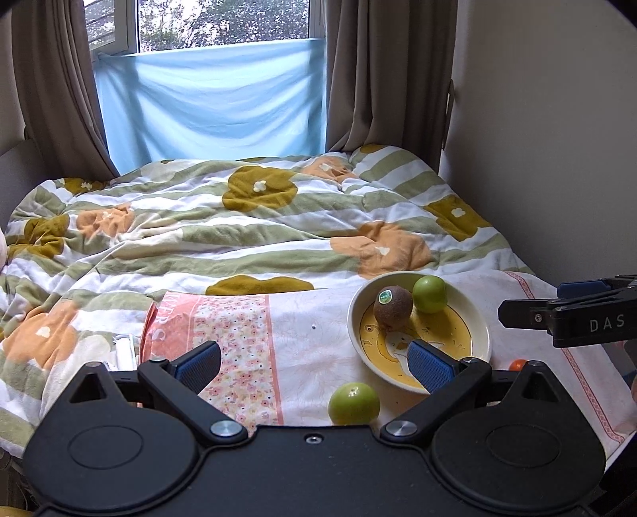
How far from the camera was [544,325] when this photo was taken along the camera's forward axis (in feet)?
0.424

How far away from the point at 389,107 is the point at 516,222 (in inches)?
28.10

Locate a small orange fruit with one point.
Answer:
(518, 364)

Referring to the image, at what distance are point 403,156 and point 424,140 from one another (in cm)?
37.8

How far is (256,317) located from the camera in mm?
398

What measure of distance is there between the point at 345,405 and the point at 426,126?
4.737 ft

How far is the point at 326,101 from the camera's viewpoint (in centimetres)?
118.7

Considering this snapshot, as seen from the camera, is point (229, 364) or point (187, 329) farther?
point (187, 329)

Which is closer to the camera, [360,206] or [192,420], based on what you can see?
[192,420]

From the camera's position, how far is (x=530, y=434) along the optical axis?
49 mm

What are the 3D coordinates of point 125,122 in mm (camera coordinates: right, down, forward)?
(-956, -779, 1134)

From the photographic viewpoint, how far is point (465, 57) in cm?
95.9

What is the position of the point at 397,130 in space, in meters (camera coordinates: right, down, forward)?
(0.381, -0.666, 1.206)

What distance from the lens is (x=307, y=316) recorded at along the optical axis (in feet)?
1.321

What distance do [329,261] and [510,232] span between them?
81.4 cm

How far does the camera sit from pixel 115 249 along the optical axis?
0.750 meters

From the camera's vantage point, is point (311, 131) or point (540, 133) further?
point (311, 131)

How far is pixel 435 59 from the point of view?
3.400 ft
